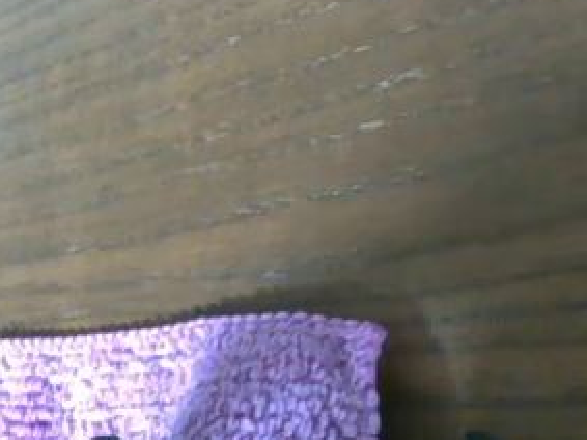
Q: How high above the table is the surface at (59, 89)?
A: 0.0 centimeters
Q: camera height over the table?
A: 10.1 centimeters
